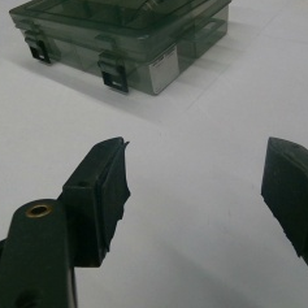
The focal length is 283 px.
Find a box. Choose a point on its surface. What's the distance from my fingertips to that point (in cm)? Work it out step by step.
Where the fingertips would meet: pixel (194, 173), depth ≈ 11.2 cm
Box: pixel (125, 35), depth ≈ 20.8 cm
Ahead = object depth - fingertip depth = 20.8 - 11.2 = 9.6 cm
Right of the fingertips ≈ -4.3 cm
Down from the fingertips ≈ -9.5 cm
Distance = √(ahead² + right² + down²) = √(9.6² + (-4.3)² + (-9.5)²) = 14.2 cm
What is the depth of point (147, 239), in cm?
15.5
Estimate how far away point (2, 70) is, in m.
0.308
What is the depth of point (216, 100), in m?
0.226
